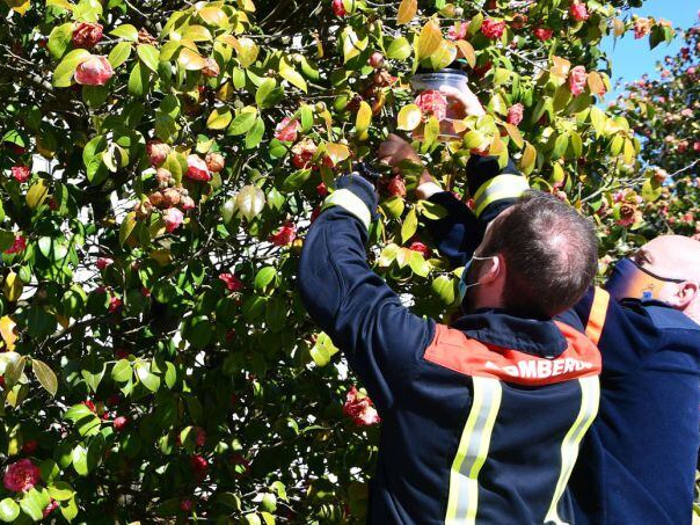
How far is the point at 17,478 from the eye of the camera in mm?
2547

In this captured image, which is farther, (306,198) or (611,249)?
(611,249)

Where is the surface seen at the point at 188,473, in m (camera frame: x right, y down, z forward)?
(-0.49, 0.64, 3.01)

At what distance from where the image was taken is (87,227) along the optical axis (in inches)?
116

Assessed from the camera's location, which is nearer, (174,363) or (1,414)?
(1,414)

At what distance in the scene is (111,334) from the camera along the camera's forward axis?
133 inches

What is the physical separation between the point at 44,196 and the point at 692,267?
1.71m

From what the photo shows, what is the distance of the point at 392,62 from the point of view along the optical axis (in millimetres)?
3264

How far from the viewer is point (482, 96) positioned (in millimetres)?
3206

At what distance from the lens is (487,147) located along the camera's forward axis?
2.51 meters

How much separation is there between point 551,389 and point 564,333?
174 mm

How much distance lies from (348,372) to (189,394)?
1.19 metres

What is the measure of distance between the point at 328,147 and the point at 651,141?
8498 mm

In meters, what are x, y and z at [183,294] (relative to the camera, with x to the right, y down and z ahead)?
(-0.49, 0.10, 2.96)

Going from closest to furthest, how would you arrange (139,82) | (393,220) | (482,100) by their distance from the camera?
(139,82) → (393,220) → (482,100)

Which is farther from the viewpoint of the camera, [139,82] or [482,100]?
[482,100]

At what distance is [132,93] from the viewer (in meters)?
2.28

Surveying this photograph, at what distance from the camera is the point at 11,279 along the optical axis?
269 centimetres

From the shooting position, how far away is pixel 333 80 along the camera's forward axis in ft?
9.05

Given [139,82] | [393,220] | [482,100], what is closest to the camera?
[139,82]

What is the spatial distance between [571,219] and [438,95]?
0.66 m

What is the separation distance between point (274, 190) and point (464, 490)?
952 mm

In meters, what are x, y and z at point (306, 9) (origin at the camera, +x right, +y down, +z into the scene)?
(-0.16, -0.93, 3.69)
